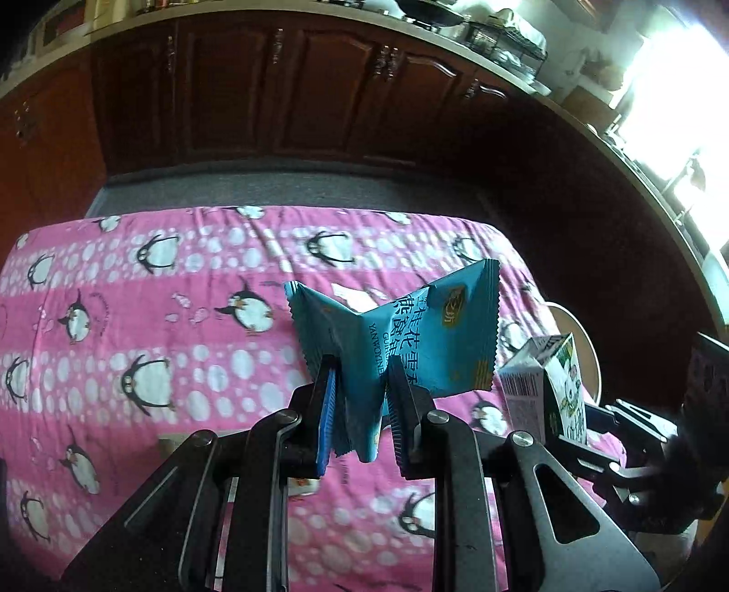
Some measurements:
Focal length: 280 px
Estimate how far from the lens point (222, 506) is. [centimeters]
5.2 centimeters

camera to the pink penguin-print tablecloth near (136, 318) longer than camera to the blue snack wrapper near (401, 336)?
yes

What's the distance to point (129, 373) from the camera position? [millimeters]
170 millimeters

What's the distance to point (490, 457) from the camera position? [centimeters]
6.5 centimeters

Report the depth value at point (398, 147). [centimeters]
119.6 centimeters

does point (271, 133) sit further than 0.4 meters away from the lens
yes

